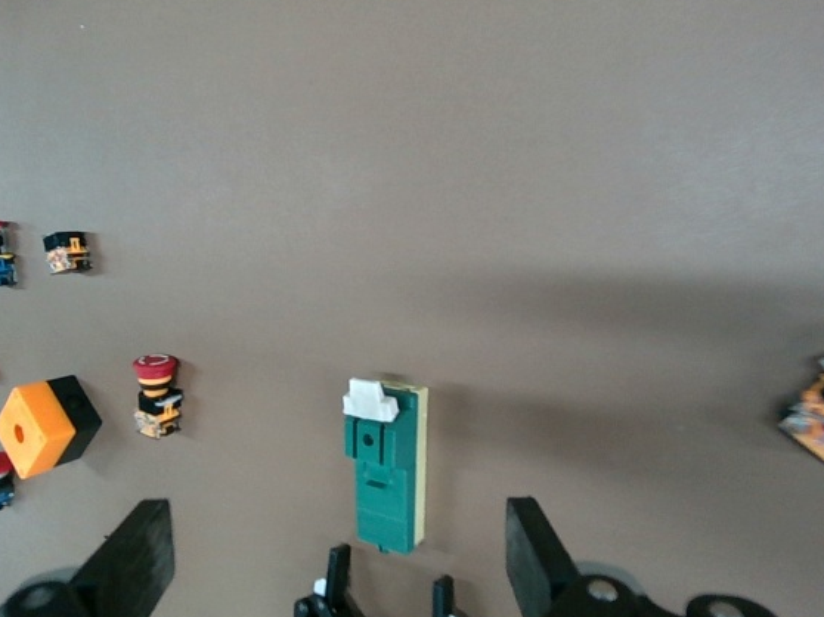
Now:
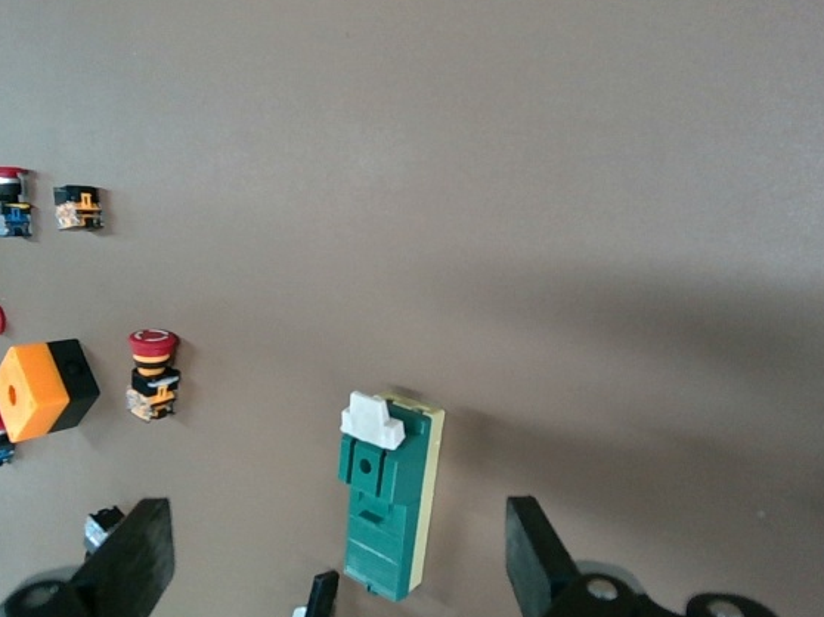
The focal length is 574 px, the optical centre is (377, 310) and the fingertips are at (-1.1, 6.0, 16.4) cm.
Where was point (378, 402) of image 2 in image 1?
[374, 384]
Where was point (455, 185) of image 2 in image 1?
[420, 200]
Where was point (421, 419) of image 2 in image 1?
[409, 396]
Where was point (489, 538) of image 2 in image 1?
[480, 488]
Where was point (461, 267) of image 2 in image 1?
[431, 268]
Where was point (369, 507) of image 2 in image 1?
[373, 476]
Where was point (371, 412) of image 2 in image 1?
[368, 393]
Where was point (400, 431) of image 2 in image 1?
[395, 406]
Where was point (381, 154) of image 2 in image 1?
[352, 178]
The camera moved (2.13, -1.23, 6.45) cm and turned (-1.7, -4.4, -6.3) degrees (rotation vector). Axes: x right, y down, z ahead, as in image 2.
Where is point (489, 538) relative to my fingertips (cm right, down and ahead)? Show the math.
Match in image 1: (480, 488)
Lens distortion: small
Corrected for the turn = (480, 488) rotated by (1.7, 4.4, 6.3) degrees = (505, 485)
Disparity in y = 485 - 538 = -53 px
Pixels from centre = 485 - 310 = 175 px
Depth = (focal length * move down - pixels from centre * move ahead) / disparity = (574 * (-1.23) - 175 * 6.45) / (-53) = (-706.02 - 1128.75) / (-53) = -1834.77 / (-53) = 34.6 cm
Right of the camera = (x - centre x) * depth / focal length = (489 - 377) * 34.6 / 574 = 6.8 cm
Down from the camera = (y - centre y) * depth / focal length = (538 - 310) * 34.6 / 574 = 13.7 cm
Offset = (right, down, depth) - fingertips = (6.8, 13.7, 34.6) - (-1.1, 6.0, 16.4) = (7.9, 7.7, 18.2) cm
Is that point where the fingertips would close? no
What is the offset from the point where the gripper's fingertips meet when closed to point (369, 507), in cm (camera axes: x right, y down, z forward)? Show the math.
Match in image 1: (373, 476)
Lens distortion: small
Corrected for the turn = (373, 476) rotated by (1.7, 4.4, 6.3) degrees = (400, 459)
Disparity in y = 459 - 507 = -48 px
Pixels from centre = 459 - 310 = 149 px
Depth = (focal length * move down - pixels from centre * move ahead) / disparity = (574 * (-1.23) - 149 * 6.45) / (-48) = (-706.02 - 961.05) / (-48) = -1667.07 / (-48) = 34.7 cm
Right of the camera = (x - centre x) * depth / focal length = (369 - 377) * 34.7 / 574 = -0.5 cm
Down from the camera = (y - centre y) * depth / focal length = (507 - 310) * 34.7 / 574 = 11.9 cm
Offset = (right, down, depth) - fingertips = (-0.5, 11.9, 34.7) - (-1.1, 6.0, 16.4) = (0.6, 5.9, 18.3) cm
Is that point where the fingertips would close? no
